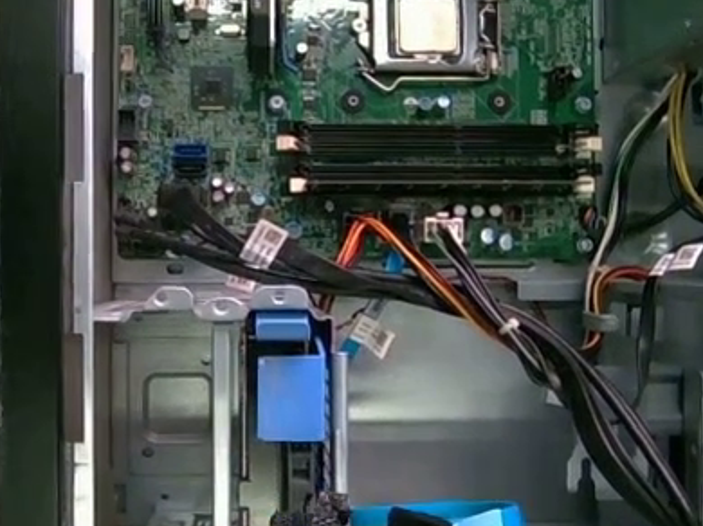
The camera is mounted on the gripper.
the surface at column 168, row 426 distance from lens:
0.361 metres.
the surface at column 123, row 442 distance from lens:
0.355 metres.
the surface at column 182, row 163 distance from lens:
0.342 metres.
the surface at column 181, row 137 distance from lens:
0.350 metres.
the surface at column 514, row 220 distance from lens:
0.367 metres.
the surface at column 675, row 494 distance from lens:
0.274 metres.
